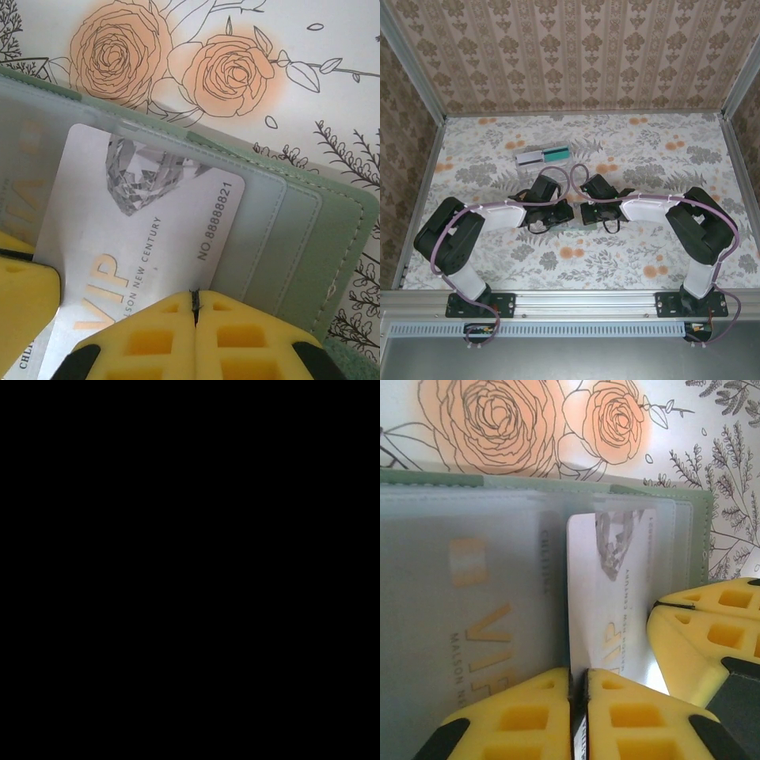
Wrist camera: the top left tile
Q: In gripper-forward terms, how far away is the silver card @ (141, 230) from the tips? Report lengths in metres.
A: 0.009 metres
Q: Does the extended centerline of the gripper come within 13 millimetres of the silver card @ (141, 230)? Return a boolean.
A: false
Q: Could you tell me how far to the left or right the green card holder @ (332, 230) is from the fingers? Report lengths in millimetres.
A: 38 millimetres to the right
